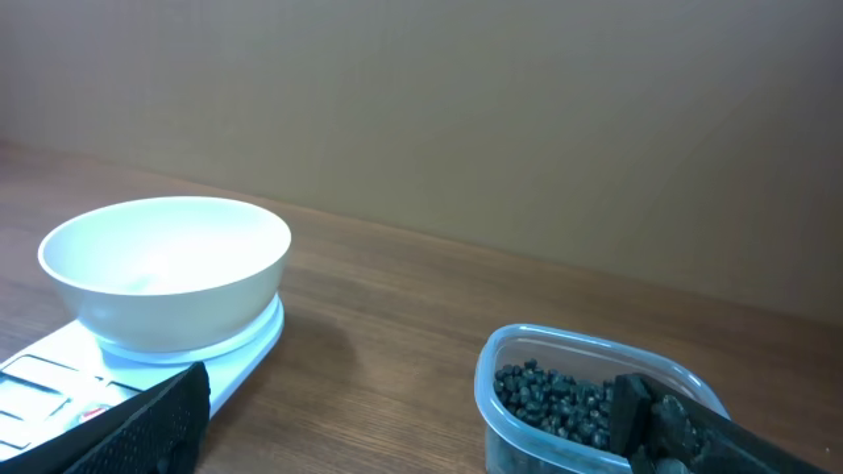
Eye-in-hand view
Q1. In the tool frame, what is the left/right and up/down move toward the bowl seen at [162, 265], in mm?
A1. Left by 233 millimetres, then down by 113 millimetres

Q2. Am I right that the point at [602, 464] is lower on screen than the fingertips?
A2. Yes

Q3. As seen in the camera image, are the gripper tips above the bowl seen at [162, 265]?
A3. No

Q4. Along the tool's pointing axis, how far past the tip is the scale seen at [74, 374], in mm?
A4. 155 millimetres

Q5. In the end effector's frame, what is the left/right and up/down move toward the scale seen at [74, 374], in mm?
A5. Left by 240 millimetres, then down by 139 millimetres

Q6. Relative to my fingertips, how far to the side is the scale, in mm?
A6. Left by 240 millimetres

